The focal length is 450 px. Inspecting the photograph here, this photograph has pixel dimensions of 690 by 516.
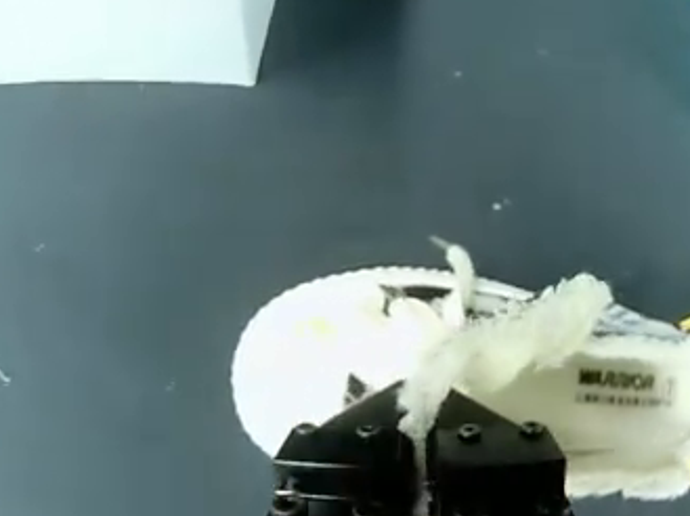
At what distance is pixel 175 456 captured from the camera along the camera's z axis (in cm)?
19.5

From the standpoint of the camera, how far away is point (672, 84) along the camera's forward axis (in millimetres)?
252

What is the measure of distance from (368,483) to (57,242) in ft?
0.685

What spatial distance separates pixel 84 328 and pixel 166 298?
0.051 m

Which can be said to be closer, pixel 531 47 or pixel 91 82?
pixel 91 82

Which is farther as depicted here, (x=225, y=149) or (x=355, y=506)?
(x=225, y=149)

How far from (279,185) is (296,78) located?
0.061m

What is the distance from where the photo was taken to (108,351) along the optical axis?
19.9 centimetres

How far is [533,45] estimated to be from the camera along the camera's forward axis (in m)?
0.243

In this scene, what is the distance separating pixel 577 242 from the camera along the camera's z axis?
0.227m

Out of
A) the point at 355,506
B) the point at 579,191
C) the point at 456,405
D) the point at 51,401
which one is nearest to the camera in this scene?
the point at 355,506

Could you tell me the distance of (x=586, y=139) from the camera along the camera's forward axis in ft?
0.775

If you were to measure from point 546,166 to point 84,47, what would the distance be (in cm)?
25.7

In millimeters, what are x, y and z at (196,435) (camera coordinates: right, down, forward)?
(-75, 86, 198)

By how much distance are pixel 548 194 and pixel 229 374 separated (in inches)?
7.64

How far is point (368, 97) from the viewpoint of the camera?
0.745ft

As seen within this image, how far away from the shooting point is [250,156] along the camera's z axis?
0.217m

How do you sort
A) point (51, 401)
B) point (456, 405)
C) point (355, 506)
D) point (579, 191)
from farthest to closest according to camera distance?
point (579, 191) > point (51, 401) > point (456, 405) > point (355, 506)

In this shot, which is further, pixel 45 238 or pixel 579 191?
pixel 579 191

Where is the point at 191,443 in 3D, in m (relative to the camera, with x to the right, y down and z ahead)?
(-0.078, 0.091, 0.197)

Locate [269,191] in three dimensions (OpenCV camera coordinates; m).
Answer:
(-0.038, -0.032, 0.216)

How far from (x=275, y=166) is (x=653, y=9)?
33.4 cm

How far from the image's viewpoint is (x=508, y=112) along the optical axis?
0.234m
